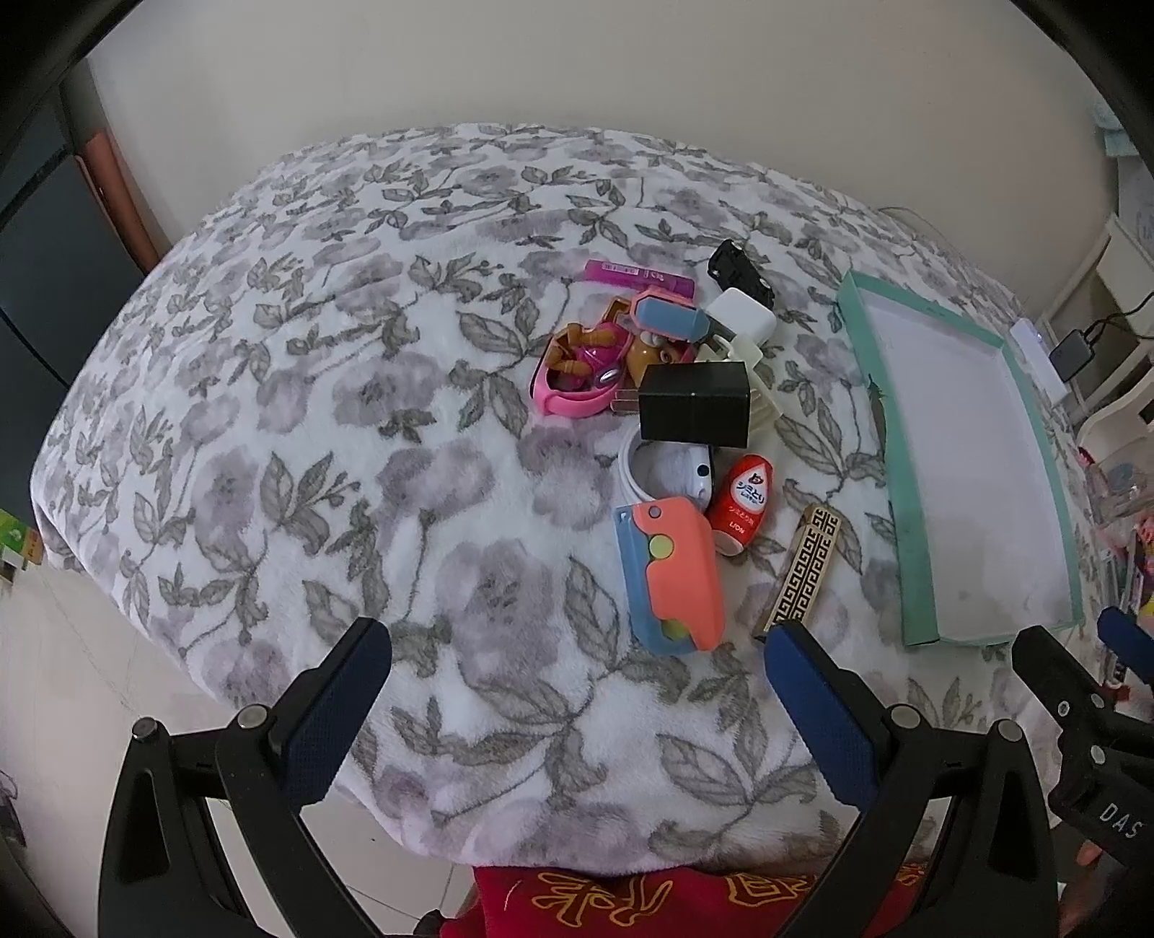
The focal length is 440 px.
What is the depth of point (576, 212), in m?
0.330
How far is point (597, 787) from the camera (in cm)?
16.8
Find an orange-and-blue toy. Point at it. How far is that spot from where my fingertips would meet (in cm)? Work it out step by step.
Where the fingertips would meet: at (574, 611), depth ≈ 13.1 cm
Orange-and-blue toy: at (663, 539), depth ≈ 18.5 cm
Ahead = object depth - fingertip depth = 18.5 - 13.1 = 5.4 cm
Right of the fingertips ≈ 3.8 cm
Down from the fingertips ≈ -1.6 cm
Total distance = √(ahead² + right² + down²) = √(5.4² + 3.8² + (-1.6)²) = 6.8 cm
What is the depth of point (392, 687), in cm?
18.5
